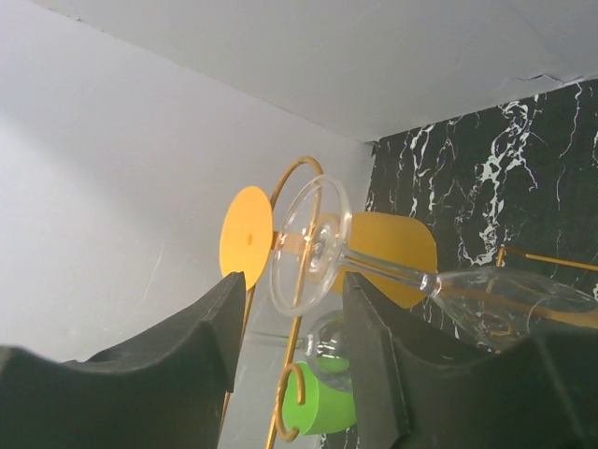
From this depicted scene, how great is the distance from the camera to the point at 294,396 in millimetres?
508

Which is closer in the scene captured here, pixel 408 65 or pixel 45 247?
pixel 408 65

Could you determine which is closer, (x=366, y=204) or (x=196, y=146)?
(x=196, y=146)

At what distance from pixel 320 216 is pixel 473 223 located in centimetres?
39.6

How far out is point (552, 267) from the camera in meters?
0.43

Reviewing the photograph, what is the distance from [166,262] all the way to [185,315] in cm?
55.4

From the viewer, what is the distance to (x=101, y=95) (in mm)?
578

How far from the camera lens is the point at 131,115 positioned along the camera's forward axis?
598mm

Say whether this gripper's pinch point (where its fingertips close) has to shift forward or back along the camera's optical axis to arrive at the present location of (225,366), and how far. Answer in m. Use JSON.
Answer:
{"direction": "back", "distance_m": 0.039}

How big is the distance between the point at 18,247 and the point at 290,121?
45.8 centimetres

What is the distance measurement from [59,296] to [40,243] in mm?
77

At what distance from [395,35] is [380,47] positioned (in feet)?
0.10

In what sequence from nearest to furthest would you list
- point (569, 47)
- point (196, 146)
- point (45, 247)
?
point (569, 47)
point (45, 247)
point (196, 146)

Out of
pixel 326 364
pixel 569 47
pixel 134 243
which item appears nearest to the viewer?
pixel 326 364

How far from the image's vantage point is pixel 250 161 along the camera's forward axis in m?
0.69

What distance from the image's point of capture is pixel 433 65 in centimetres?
50.0

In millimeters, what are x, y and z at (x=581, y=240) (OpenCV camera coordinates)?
(289, 17, 411)

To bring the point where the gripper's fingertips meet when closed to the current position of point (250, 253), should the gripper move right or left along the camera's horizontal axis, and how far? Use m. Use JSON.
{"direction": "left", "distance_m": 0.025}

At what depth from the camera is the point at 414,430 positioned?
6.4 cm

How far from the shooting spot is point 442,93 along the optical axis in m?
0.55

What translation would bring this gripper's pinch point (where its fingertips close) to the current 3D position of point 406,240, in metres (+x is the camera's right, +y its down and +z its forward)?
(0.097, -0.006, 0.186)

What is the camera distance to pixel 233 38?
1.767 ft

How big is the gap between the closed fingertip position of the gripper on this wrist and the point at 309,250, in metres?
0.05

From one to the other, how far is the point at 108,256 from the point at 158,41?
1.041ft

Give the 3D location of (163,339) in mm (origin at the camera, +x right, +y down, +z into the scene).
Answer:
(-28, 24, 83)

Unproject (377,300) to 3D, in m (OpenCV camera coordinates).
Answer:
(0.021, 0.020, 0.109)

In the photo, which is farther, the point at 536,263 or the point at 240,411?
the point at 240,411
